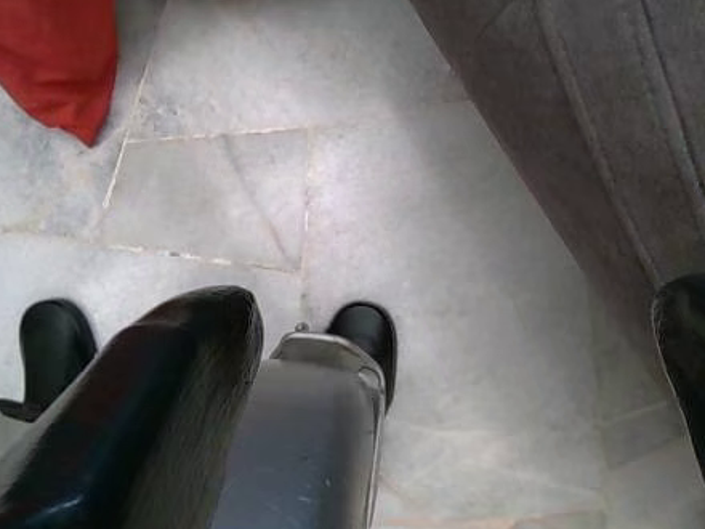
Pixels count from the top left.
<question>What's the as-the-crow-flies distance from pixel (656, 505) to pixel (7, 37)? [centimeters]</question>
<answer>70.2cm.</answer>
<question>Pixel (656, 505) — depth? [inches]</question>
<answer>23.6in.</answer>
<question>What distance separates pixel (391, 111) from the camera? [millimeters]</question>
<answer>623mm.</answer>
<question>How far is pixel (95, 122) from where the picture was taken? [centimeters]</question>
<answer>64.0cm.</answer>
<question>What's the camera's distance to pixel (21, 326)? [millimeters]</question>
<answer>660mm.</answer>
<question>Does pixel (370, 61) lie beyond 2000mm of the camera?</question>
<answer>No.</answer>
